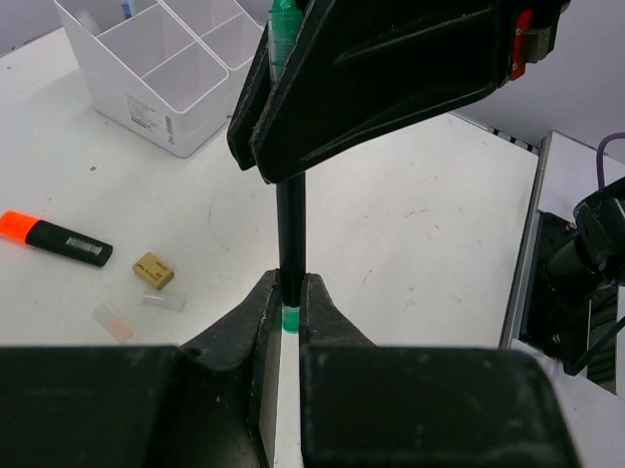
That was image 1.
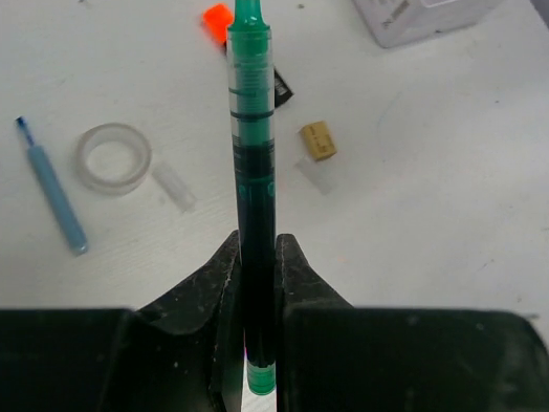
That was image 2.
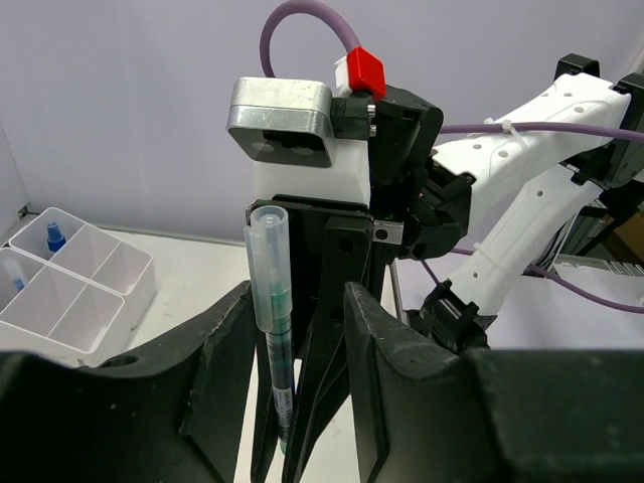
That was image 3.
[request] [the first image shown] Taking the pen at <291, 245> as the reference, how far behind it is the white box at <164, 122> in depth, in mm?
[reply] approx. 297 millimetres
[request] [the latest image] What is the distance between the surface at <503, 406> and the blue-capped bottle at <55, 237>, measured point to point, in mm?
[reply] approx. 642 millimetres
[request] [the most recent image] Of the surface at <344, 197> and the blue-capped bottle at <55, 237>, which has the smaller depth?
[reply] the surface at <344, 197>
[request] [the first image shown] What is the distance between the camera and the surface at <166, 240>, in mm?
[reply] approx. 407 millimetres
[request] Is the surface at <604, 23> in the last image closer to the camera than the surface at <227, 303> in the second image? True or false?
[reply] false
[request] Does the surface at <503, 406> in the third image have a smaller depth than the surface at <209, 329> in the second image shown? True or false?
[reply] true
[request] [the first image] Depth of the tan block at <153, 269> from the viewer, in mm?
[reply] approx. 374 millimetres
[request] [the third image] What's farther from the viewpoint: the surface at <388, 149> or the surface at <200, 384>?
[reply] the surface at <388, 149>
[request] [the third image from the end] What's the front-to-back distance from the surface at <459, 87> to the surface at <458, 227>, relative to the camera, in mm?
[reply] approx. 378 millimetres
